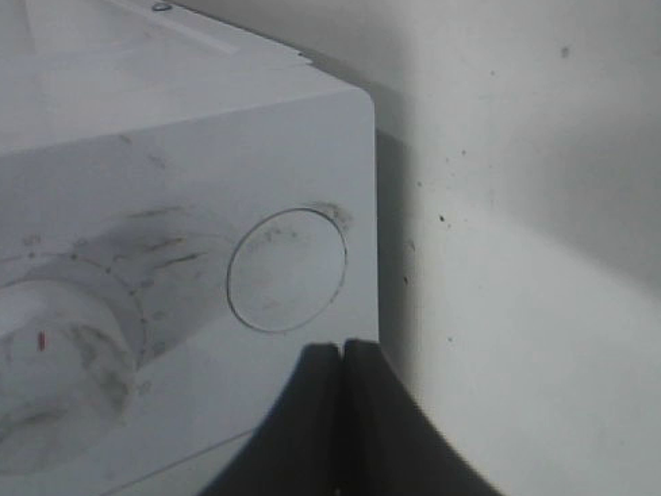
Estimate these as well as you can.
Between the surface at (567, 231) and the surface at (625, 42), the one that lies farther from the camera is the surface at (567, 231).
As the crow flies, the surface at (130, 250) to the surface at (567, 231) is 0.099m.
Measured in 3D, the distance from the surface at (108, 377) to the surface at (214, 402) is 0.044m.
In this image, the depth of the surface at (214, 402) is roughly 0.183m.
The camera sees the surface at (137, 57) at a depth of 0.209m.
